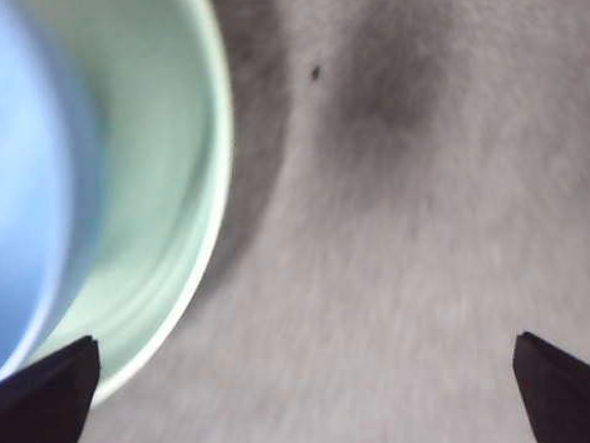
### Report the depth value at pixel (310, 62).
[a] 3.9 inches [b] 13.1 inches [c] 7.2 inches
c

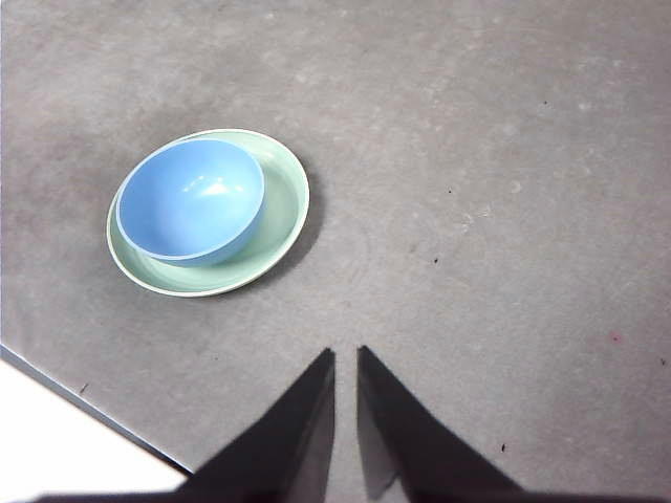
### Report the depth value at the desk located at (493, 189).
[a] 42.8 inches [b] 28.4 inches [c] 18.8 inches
c

